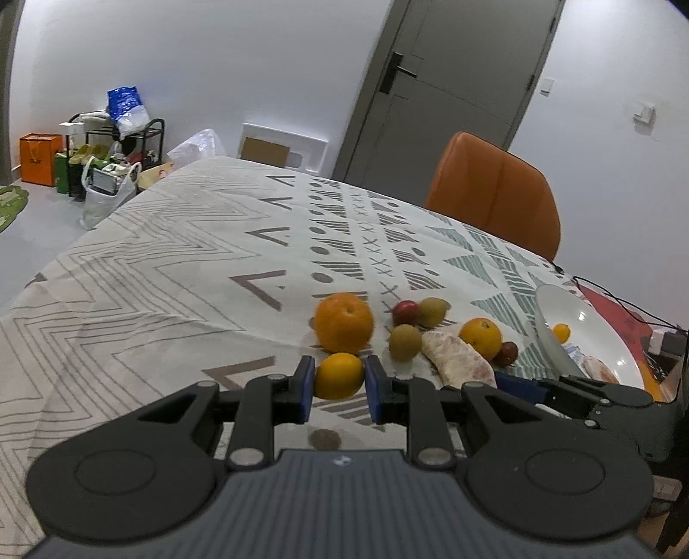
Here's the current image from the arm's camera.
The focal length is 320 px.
Please give distance of the rack at pixel 101,131 from pixel 471,32.
A. 2084 millimetres
B. 1155 millimetres
C. 3760 millimetres
D. 6783 millimetres

A.

Tell me the distance between the camera and the small yellow-orange citrus at pixel 339,375.
A. 209 millimetres
B. 130 millimetres

B.

For the rack at pixel 101,131 and pixel 541,443, whose distance to the camera is larger?
A. pixel 541,443
B. the rack at pixel 101,131

B.

Based on this photo, what's the distance between the small yellow-orange citrus at pixel 339,375 and pixel 402,162?
A. 1047 millimetres
B. 1687 millimetres
C. 2718 millimetres

B.

Nearer to camera: pixel 402,162, or pixel 295,57?
A. pixel 402,162
B. pixel 295,57

B.

